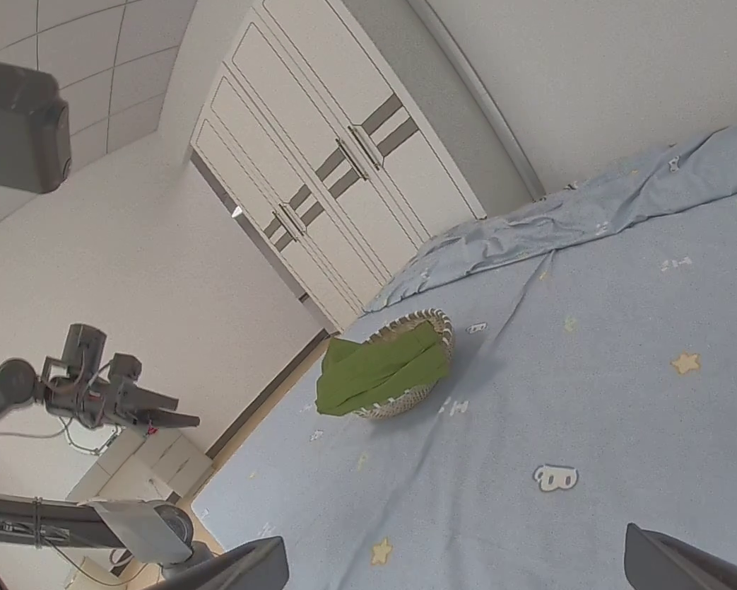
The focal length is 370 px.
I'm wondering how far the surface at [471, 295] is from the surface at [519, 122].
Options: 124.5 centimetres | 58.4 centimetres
124.5 centimetres
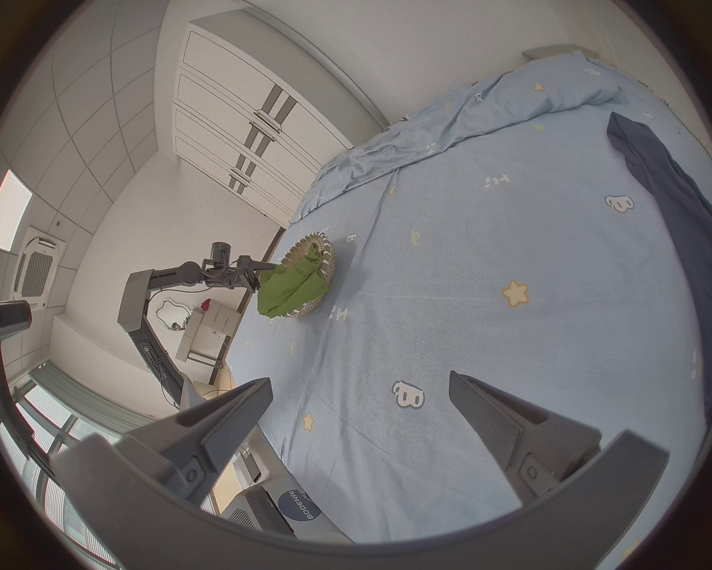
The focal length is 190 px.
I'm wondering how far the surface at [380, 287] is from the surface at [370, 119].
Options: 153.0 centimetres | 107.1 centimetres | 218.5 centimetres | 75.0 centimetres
153.0 centimetres
